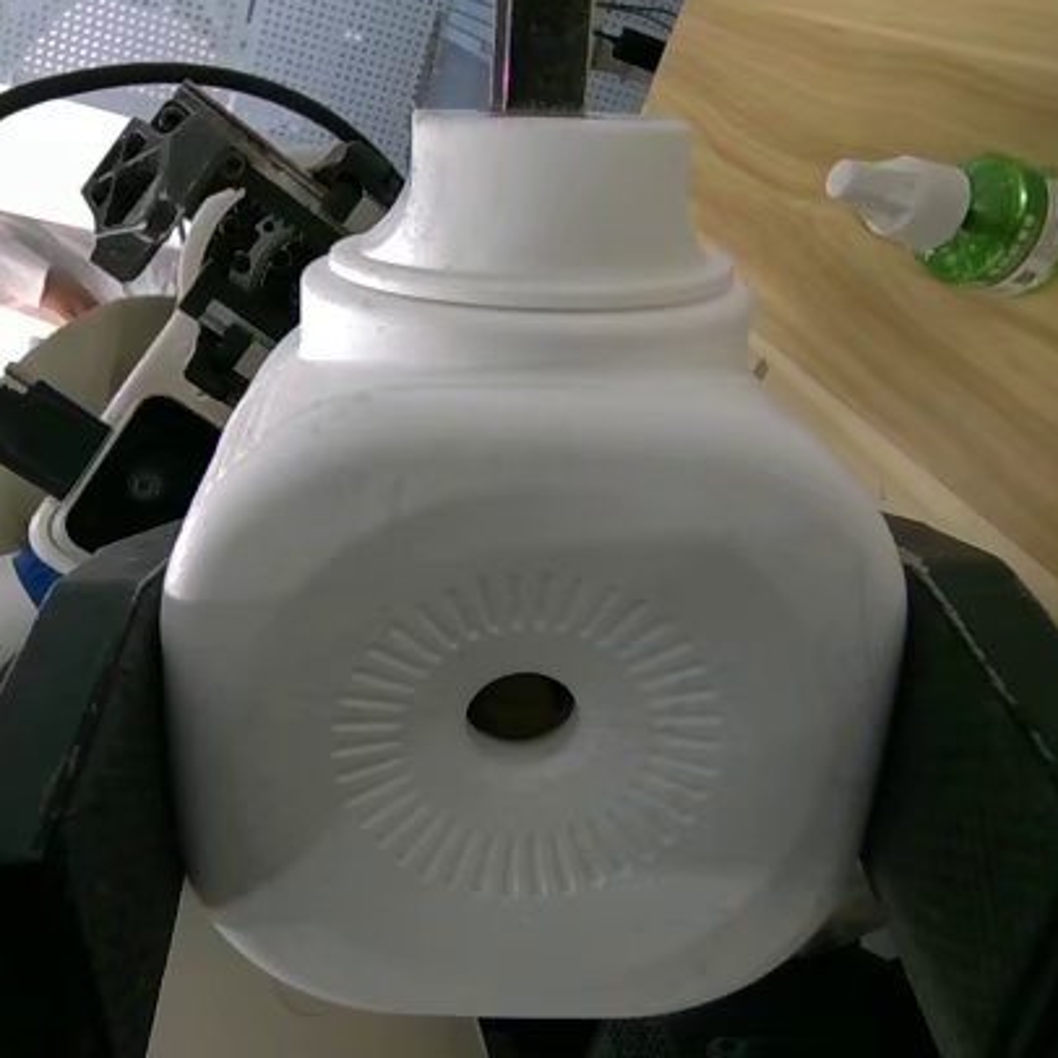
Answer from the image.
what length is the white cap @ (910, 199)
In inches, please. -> 1.8 inches, roughly.
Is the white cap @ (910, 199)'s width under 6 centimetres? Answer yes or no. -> Yes
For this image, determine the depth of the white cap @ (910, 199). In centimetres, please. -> Somewhere near 32.9 centimetres.
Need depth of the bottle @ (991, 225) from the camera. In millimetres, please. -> Looks like 332 millimetres.
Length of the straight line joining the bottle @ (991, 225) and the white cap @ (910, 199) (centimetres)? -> Approximately 3.0 centimetres.
